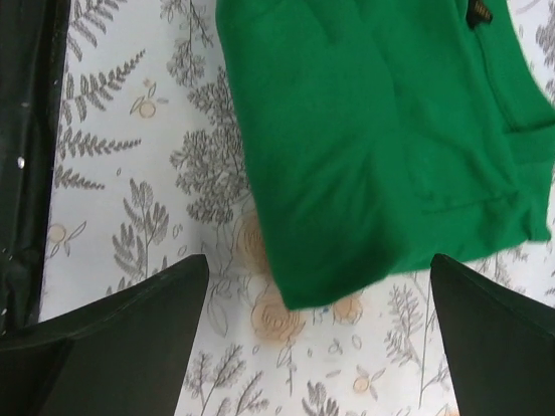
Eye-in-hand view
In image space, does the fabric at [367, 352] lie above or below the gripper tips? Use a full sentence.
In the picture, the fabric at [367, 352] is below the gripper tips.
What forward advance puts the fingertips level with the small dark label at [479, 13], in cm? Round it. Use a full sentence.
Only counting the approach direction, the small dark label at [479, 13] is forward of the fingertip plane by 15 centimetres.
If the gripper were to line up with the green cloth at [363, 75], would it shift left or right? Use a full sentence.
Relative to my fingers, the green cloth at [363, 75] is on my right.
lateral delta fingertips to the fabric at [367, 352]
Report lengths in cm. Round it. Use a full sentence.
To line the gripper up with the fabric at [367, 352], it needs to move 3 centimetres to the right.
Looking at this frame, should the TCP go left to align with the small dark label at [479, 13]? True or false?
False
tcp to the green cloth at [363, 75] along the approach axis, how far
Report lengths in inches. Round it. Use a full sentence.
Along the tool axis, the green cloth at [363, 75] sits beyond the tool tip by 3 inches.
